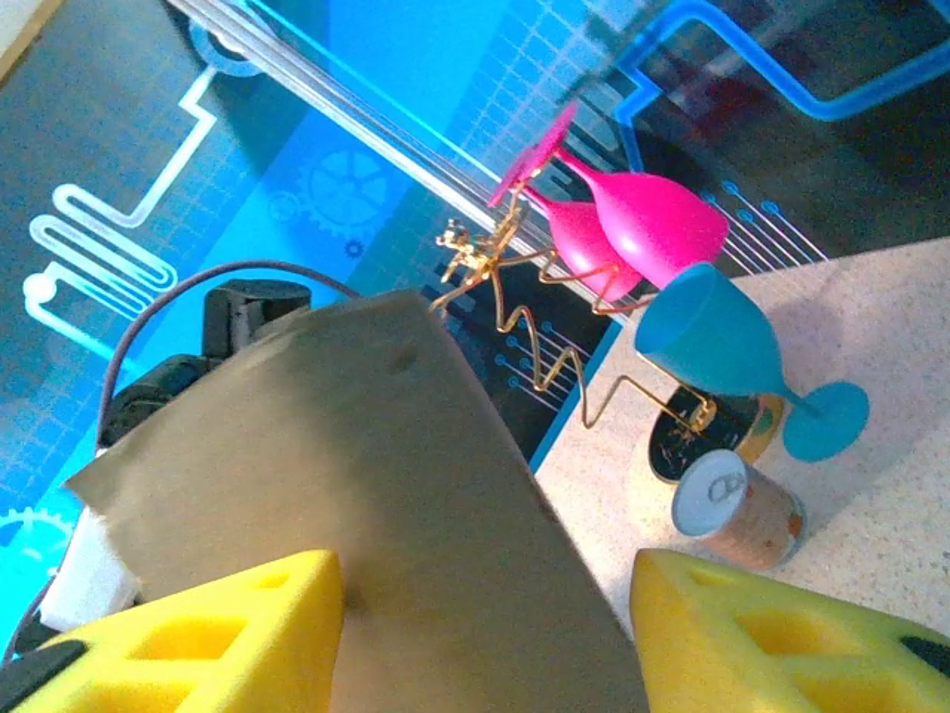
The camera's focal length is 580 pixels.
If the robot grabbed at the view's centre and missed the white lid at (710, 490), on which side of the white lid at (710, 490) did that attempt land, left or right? left
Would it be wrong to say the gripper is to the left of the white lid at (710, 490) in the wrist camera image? no
